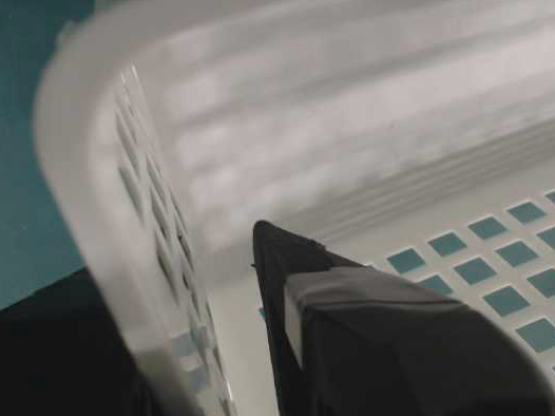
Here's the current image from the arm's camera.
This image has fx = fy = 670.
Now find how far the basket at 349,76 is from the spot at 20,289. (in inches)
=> Looks like 4.8 inches.
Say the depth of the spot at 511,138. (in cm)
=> The depth is 25.7 centimeters.
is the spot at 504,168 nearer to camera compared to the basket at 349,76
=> no
